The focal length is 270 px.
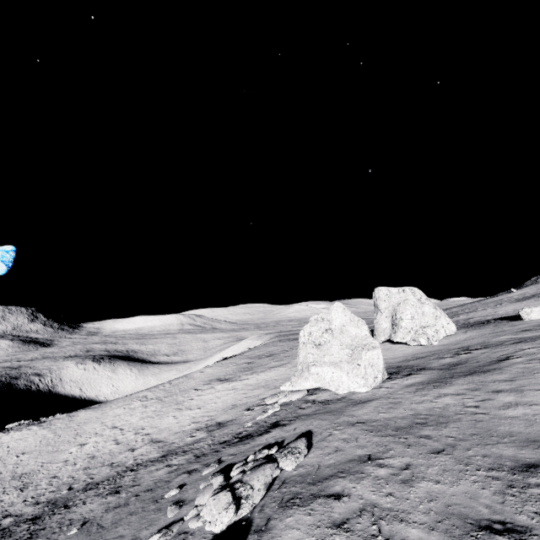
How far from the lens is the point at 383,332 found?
1147 inches

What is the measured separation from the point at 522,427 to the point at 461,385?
460 centimetres

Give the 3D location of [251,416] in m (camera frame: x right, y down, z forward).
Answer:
(-1.39, 10.75, 19.83)

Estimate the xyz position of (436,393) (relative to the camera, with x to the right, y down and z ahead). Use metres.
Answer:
(8.29, 6.15, 13.44)

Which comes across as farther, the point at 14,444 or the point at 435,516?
the point at 14,444

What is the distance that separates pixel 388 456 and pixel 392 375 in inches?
397

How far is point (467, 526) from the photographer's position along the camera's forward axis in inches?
237

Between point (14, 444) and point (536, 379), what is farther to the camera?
point (14, 444)

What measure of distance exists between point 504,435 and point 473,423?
1.27 metres

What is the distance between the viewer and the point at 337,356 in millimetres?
18703

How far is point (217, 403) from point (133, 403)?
17.2 metres

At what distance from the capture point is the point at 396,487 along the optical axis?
771cm

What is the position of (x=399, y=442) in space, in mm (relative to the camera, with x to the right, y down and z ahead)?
(4729, 6301, 9859)

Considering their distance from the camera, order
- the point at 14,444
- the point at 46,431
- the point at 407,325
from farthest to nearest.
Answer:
the point at 46,431 → the point at 14,444 → the point at 407,325

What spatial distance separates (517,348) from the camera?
1623 cm

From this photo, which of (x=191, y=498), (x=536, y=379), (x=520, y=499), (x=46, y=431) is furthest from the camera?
(x=46, y=431)

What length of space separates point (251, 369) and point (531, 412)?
31.2 meters

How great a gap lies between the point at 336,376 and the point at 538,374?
9.61 metres

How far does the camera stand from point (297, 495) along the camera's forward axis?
862 cm

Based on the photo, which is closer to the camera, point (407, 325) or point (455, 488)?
point (455, 488)

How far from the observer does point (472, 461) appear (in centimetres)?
793

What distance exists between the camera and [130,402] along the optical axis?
38.0 m

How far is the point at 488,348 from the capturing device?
18.1 meters
